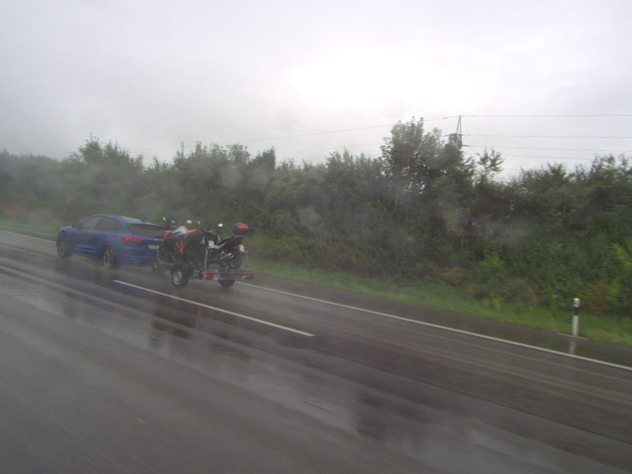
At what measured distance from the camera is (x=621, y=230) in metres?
16.2

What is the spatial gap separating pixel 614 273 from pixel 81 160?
45.0m

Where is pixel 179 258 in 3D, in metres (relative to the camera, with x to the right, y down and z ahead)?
(-3.95, 0.60, 11.55)

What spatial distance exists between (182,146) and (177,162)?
1.37m

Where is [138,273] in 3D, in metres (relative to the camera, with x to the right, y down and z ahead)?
(-4.81, 0.97, 10.87)

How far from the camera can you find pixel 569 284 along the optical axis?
13.8 m

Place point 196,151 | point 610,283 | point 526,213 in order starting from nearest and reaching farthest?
point 610,283 → point 526,213 → point 196,151

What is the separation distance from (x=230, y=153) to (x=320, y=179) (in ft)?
30.8

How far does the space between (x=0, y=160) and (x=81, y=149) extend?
14544 millimetres

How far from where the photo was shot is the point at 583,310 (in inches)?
522

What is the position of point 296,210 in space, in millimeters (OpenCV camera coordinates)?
(-1237, -1636, 25294)

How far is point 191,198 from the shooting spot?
31.5m

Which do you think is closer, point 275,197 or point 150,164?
point 275,197

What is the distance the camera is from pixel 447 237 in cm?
1968

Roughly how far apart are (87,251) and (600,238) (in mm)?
18816

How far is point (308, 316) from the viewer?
317 inches

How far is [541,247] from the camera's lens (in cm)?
1590

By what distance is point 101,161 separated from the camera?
1637 inches

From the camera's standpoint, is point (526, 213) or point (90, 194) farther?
point (90, 194)

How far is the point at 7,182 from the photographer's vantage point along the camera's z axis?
153 ft

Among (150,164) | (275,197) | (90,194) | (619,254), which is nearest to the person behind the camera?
(619,254)

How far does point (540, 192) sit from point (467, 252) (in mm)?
4813

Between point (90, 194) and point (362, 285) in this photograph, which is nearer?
point (362, 285)
